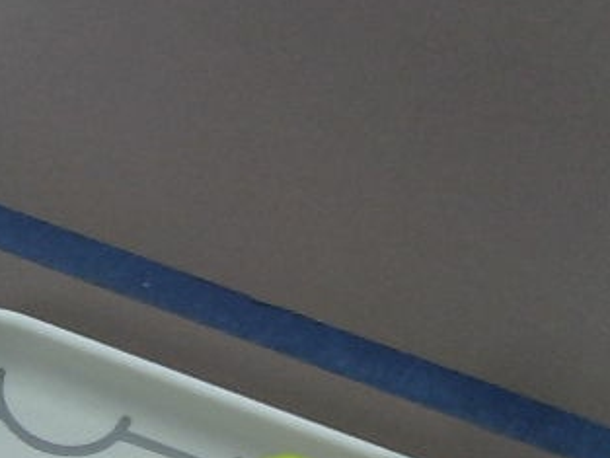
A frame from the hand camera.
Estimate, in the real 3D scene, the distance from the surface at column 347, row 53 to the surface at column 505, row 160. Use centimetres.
Close to 4.4 cm.

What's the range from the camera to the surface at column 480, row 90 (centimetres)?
Roughly 22.1 cm from the viewpoint.

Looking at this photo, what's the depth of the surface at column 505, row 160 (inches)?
Close to 8.5 in.

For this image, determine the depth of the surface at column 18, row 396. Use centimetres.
Roughly 18.8 cm from the viewpoint.

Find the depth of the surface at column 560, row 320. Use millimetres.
205 mm or so.

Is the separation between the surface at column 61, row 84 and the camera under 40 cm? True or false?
true

